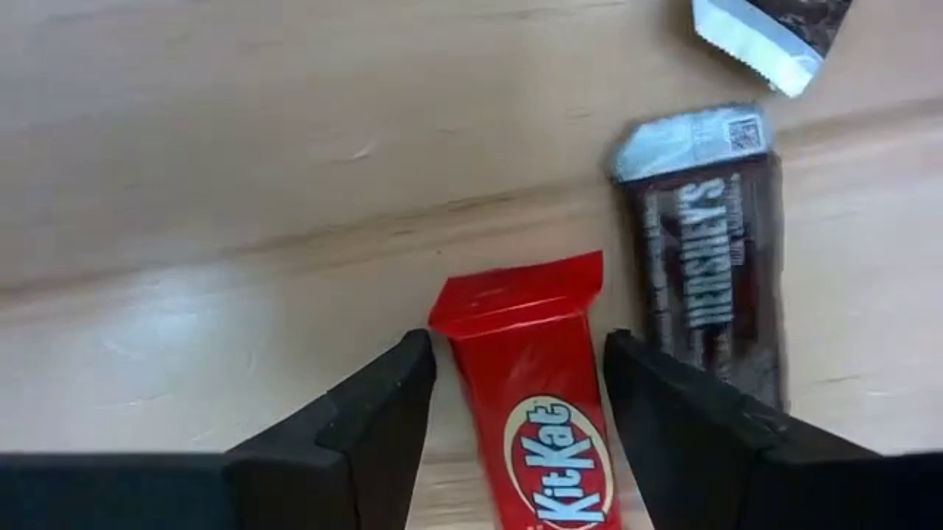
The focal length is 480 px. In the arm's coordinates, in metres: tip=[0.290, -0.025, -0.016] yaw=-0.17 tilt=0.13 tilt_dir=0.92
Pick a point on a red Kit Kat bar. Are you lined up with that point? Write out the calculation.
Red Kit Kat bar: at (509, 314)
Spot straight below the gripper: (519, 352)
Error right in the picture ≈ -0.004 m
Error up in the picture ≈ 0.013 m
Picture right, in the arm's axes = (cos(yaw), sin(yaw)) = (cos(-0.17), sin(-0.17)) = (0.986, -0.169)
Picture up, in the arm's axes = (-sin(yaw), cos(yaw)) = (0.169, 0.986)
Move = error right * picture right + error up * picture up = -0.004 * (0.986, -0.169) + 0.013 * (0.169, 0.986) = (-0.002, 0.013) m
Target = tip + move = (0.290, -0.025) + (-0.002, 0.013) = (0.288, -0.012) m
Length of the move = sqrt((-0.002)^2 + 0.013^2) = 0.013 m
Lined up (within 0.02 m)? 0.013 < 0.02, so yes
